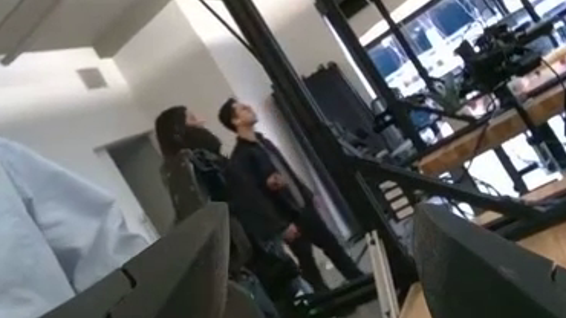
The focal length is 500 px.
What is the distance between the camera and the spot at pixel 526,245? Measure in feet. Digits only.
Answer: 2.3
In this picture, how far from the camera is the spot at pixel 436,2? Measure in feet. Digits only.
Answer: 14.2
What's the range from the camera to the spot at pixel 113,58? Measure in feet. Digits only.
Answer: 16.2
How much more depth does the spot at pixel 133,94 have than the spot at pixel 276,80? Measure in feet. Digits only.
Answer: 13.4
